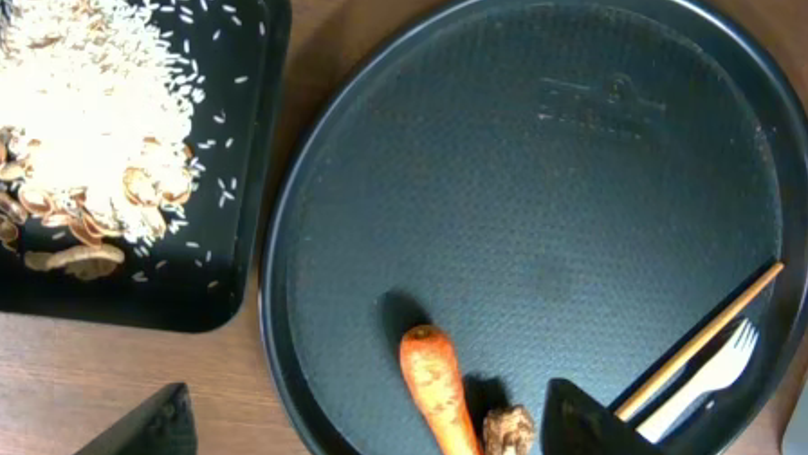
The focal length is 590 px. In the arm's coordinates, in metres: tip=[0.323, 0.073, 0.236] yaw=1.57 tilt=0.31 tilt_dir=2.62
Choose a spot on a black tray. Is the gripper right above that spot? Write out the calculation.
Black tray: at (554, 177)
Going straight down, the gripper lands at: (304, 187)
Gap right in the image ≈ 0.150 m
Gap up in the image ≈ 0.002 m
Image right, in the arm's axes = (cos(yaw), sin(yaw)) = (cos(1.57), sin(1.57)) = (0.001, 1.000)
Image up, in the arm's axes = (-sin(yaw), cos(yaw)) = (-1.000, 0.001)
Move = gap right * image right + gap up * image up = 0.150 * (0.001, 1.000) + 0.002 * (-1.000, 0.001) = (-0.002, 0.150) m
Target = tip + move = (0.323, 0.073) + (-0.002, 0.150) = (0.321, 0.223) m
Length of the move = sqrt((-0.002)^2 + 0.150^2) = 0.150 m
Lined up (within 0.02 m)? 0.150 >= 0.02, so no
